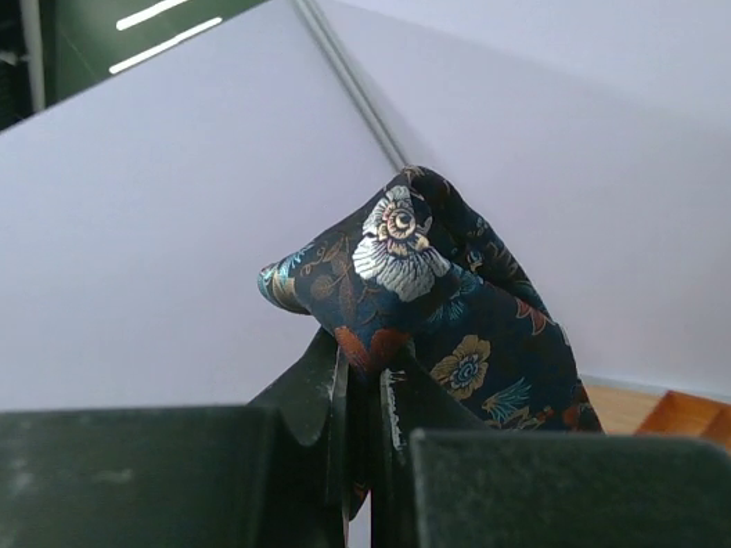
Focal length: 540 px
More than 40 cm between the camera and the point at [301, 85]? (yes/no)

yes

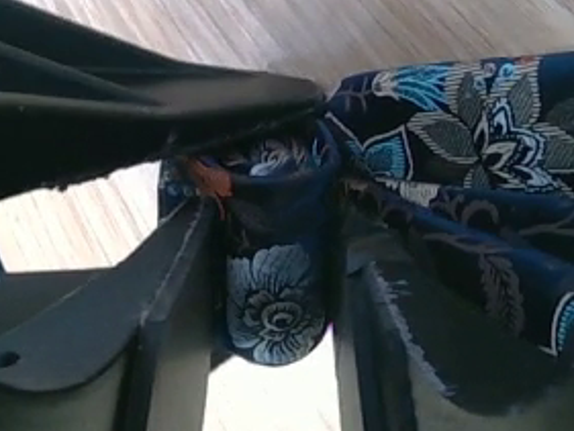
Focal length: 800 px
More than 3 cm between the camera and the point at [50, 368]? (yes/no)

yes

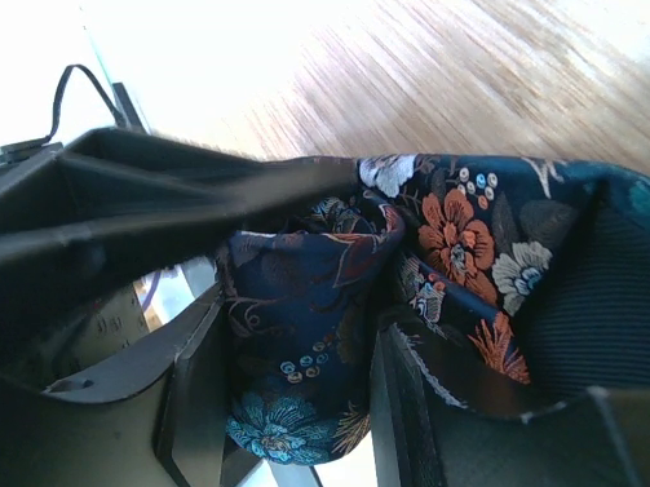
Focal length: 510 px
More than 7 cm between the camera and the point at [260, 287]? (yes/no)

yes

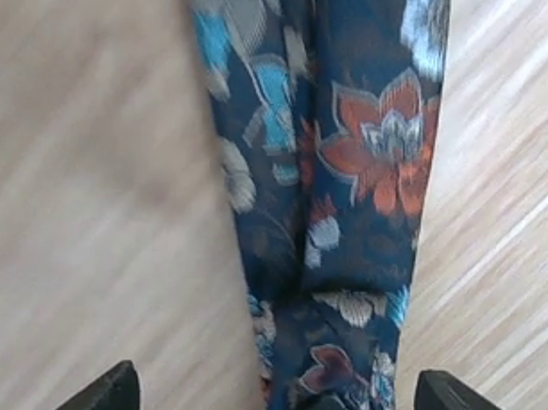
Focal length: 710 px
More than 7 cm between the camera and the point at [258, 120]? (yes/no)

yes

